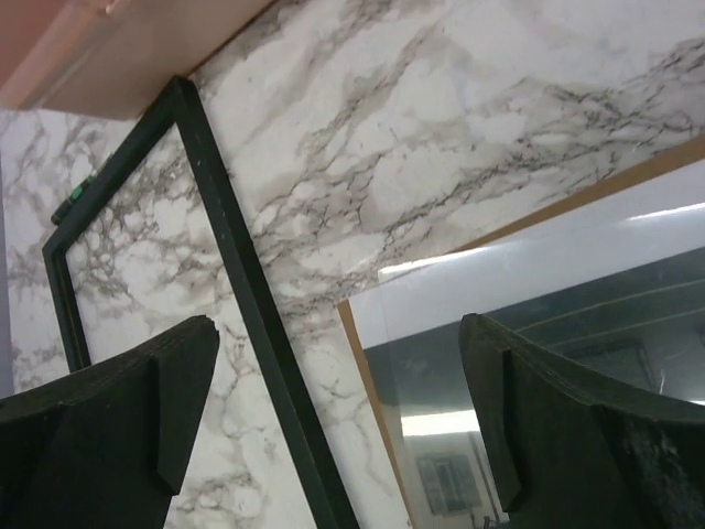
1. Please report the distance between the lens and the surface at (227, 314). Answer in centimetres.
Roughly 38.4cm.
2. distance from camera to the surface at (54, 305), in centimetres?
Roughly 55.1cm.
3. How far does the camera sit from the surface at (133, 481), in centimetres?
Roughly 9.3cm.
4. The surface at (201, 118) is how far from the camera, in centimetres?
Roughly 39.0cm.
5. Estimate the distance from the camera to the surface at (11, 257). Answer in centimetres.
Roughly 67.3cm.
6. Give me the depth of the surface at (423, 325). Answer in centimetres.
Roughly 27.3cm.
